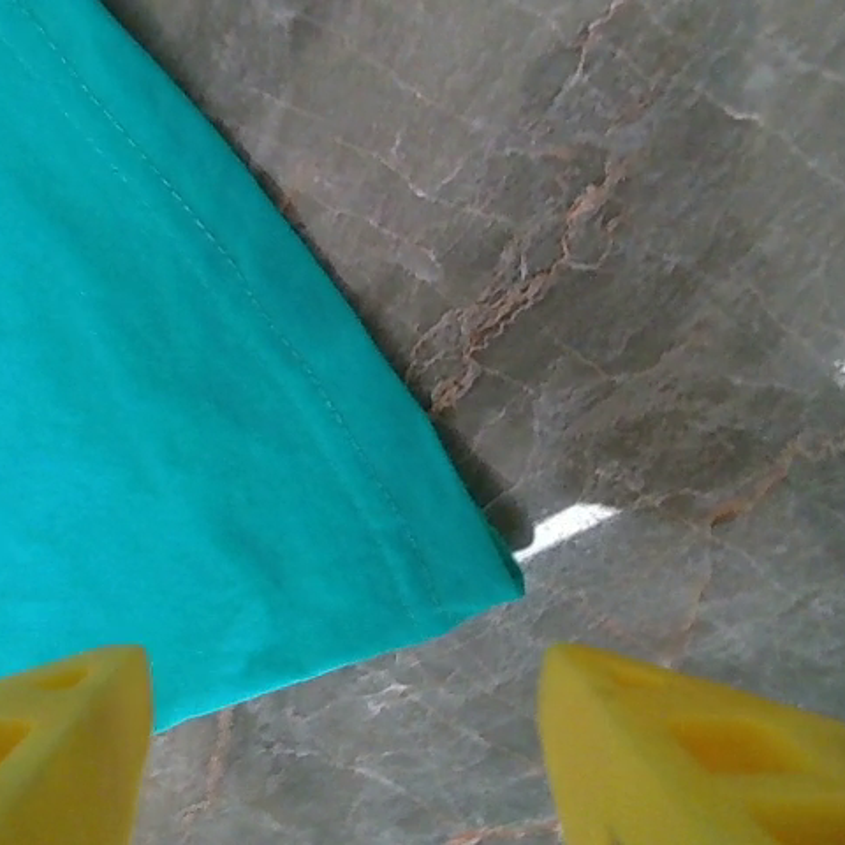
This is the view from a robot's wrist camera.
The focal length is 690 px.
Q: Is the teal fabric seen at (87, 412) right of the gripper or left of it?
A: Left
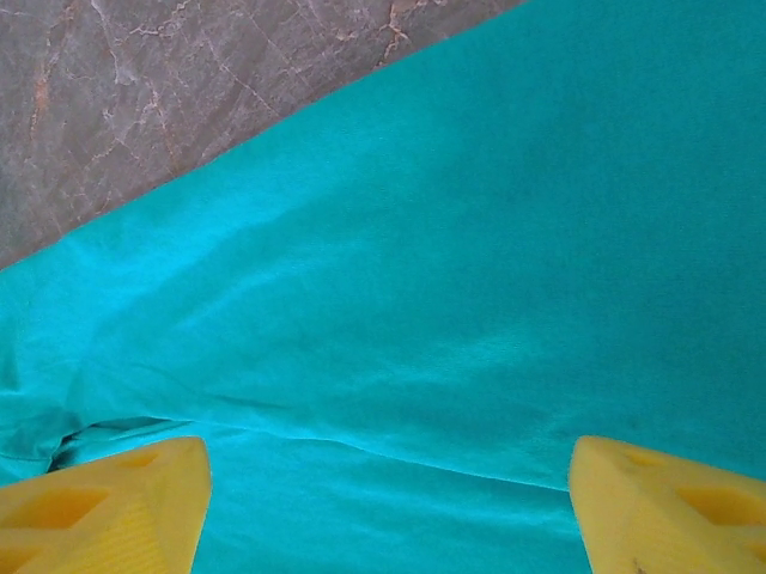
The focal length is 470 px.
Q: Is the teal cloth seen at (491, 257) right of the gripper or left of it?
A: Right
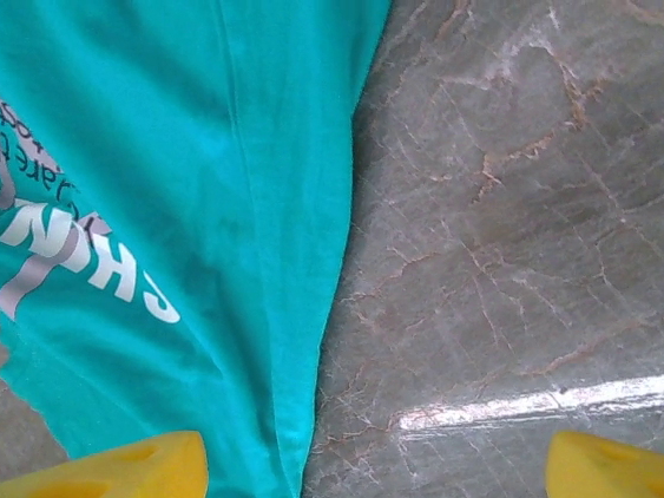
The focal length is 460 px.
Q: Is the teal fabric seen at (171, 205) right of the gripper or left of it?
A: Left
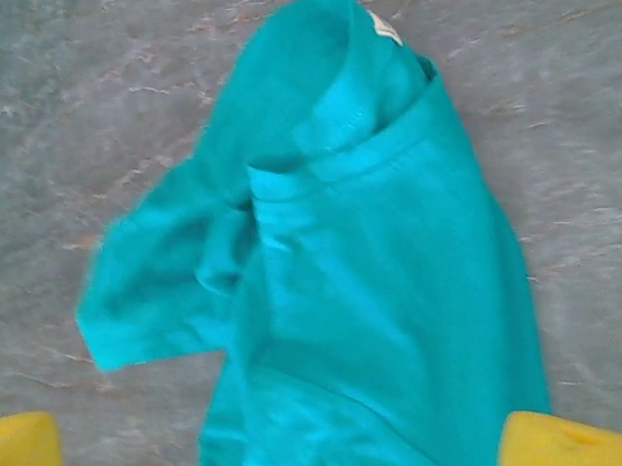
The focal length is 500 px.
Q: Is the teal cloth seen at (329, 241) right of the gripper or left of it?
A: Right
